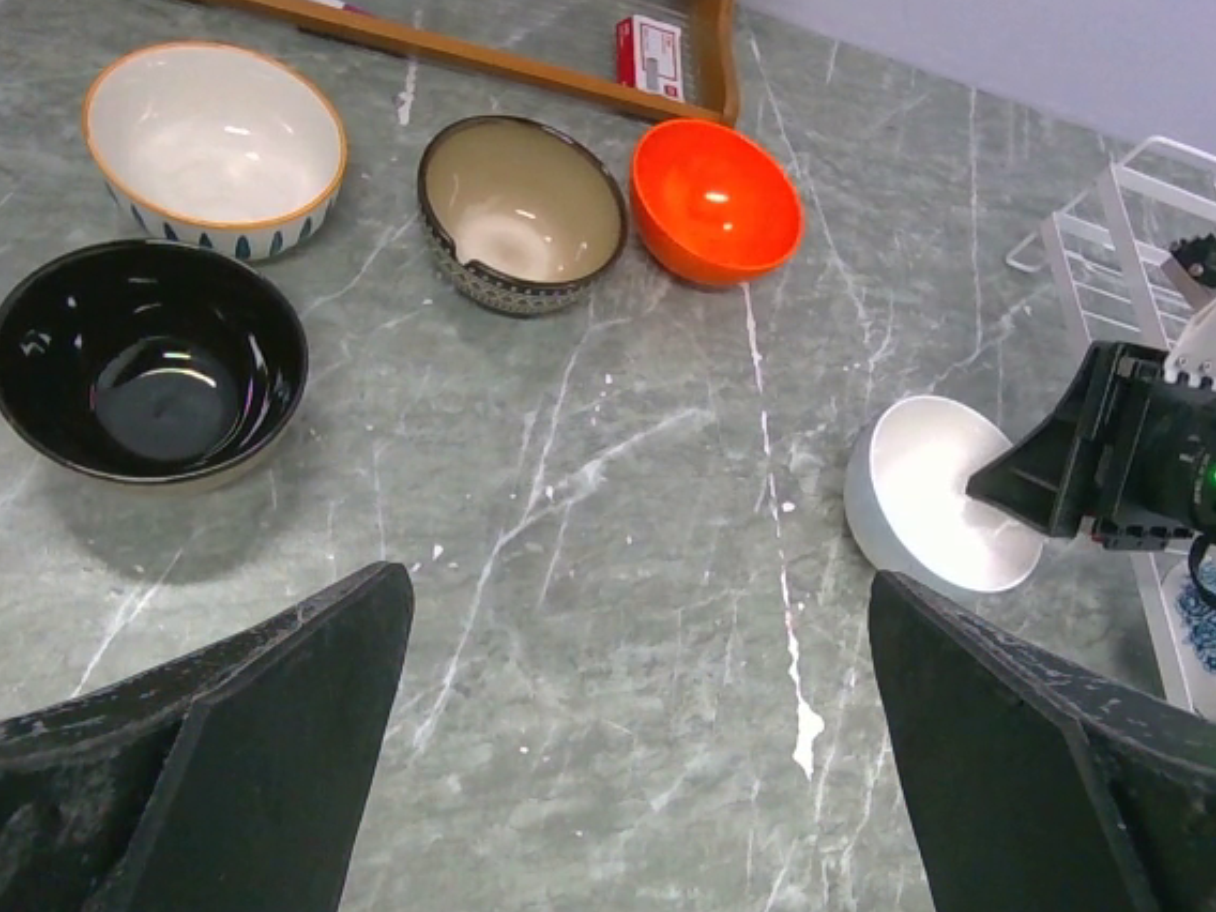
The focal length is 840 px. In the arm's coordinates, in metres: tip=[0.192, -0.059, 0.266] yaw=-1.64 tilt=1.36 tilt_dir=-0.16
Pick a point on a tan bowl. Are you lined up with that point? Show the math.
Tan bowl: at (525, 210)
Going straight down, the gripper lands at: (417, 770)
Offset right in the picture ≈ 0.016 m
Offset up in the picture ≈ 0.305 m
Picture right, in the arm's axes = (cos(yaw), sin(yaw)) = (cos(-1.64), sin(-1.64)) = (-0.069, -0.998)
Picture up, in the arm's axes = (-sin(yaw), cos(yaw)) = (0.998, -0.069)
Move = offset right × picture right + offset up × picture up = 0.016 × (-0.069, -0.998) + 0.305 × (0.998, -0.069) = (0.303, -0.037) m
Goal = tip + move = (0.192, -0.059) + (0.303, -0.037) = (0.495, -0.096) m
Length of the move = √(0.303² + (-0.037)²) = 0.305 m
Lined up (within 0.02 m)? 0.305 ≥ 0.02, so no
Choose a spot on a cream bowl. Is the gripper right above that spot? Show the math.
Cream bowl: at (900, 482)
Going straight down, the gripper lands at: (417, 770)
Offset right in the picture ≈ 0.251 m
Offset up in the picture ≈ 0.174 m
Picture right, in the arm's axes = (cos(yaw), sin(yaw)) = (cos(-1.64), sin(-1.64)) = (-0.069, -0.998)
Picture up, in the arm's axes = (-sin(yaw), cos(yaw)) = (0.998, -0.069)
Move = offset right × picture right + offset up × picture up = 0.251 × (-0.069, -0.998) + 0.174 × (0.998, -0.069) = (0.156, -0.263) m
Goal = tip + move = (0.192, -0.059) + (0.156, -0.263) = (0.348, -0.322) m
Length of the move = √(0.156² + (-0.263)²) = 0.306 m
Lined up (within 0.02 m)? 0.306 ≥ 0.02, so no
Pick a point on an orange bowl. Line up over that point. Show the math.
Orange bowl: at (716, 204)
Going straight down, the gripper lands at: (417, 770)
Offset right in the picture ≈ 0.137 m
Offset up in the picture ≈ 0.352 m
Picture right, in the arm's axes = (cos(yaw), sin(yaw)) = (cos(-1.64), sin(-1.64)) = (-0.069, -0.998)
Picture up, in the arm's axes = (-sin(yaw), cos(yaw)) = (0.998, -0.069)
Move = offset right × picture right + offset up × picture up = 0.137 × (-0.069, -0.998) + 0.352 × (0.998, -0.069) = (0.342, -0.161) m
Goal = tip + move = (0.192, -0.059) + (0.342, -0.161) = (0.534, -0.220) m
Length of the move = √(0.342² + (-0.161)²) = 0.378 m
Lined up before the move (within 0.02 m)? 0.378 ≥ 0.02, so no
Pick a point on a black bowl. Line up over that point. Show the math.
Black bowl: at (144, 360)
Going straight down, the gripper lands at: (417, 770)
Offset right in the picture ≈ -0.144 m
Offset up in the picture ≈ 0.159 m
Picture right, in the arm's axes = (cos(yaw), sin(yaw)) = (cos(-1.64), sin(-1.64)) = (-0.069, -0.998)
Picture up, in the arm's axes = (-sin(yaw), cos(yaw)) = (0.998, -0.069)
Move = offset right × picture right + offset up × picture up = -0.144 × (-0.069, -0.998) + 0.159 × (0.998, -0.069) = (0.169, 0.133) m
Goal = tip + move = (0.192, -0.059) + (0.169, 0.133) = (0.361, 0.074) m
Length of the move = √(0.169² + 0.133²) = 0.215 m
Lined up before the move (within 0.02 m)? 0.215 ≥ 0.02, so no
